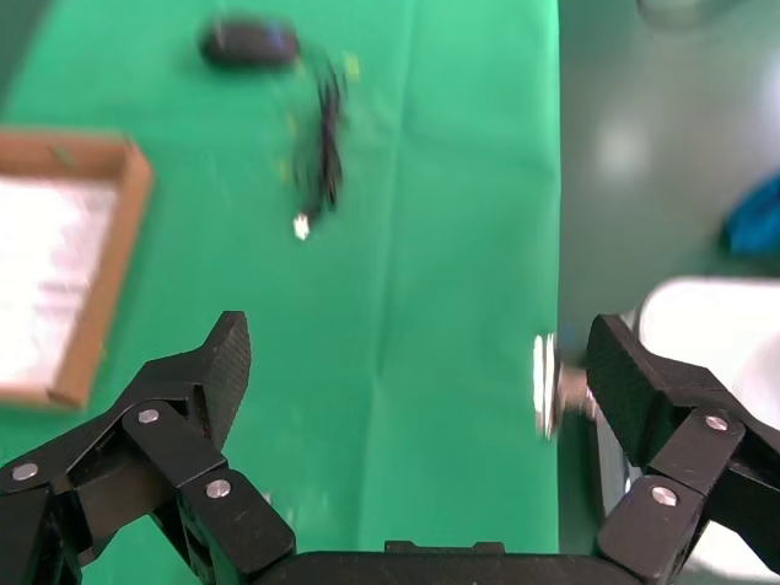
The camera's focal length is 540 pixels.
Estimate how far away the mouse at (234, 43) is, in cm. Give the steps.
Actual size ≈ 9.9 cm
Edge pixels: (200, 43), (297, 43)
Apparent size = 297 - 200 = 97 px
Depth = focal length × actual size / apparent size = 540 × 9.9 / 97 = 55.1 cm
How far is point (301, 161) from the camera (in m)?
0.51
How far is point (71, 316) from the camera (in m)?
0.46
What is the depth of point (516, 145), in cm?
51.5
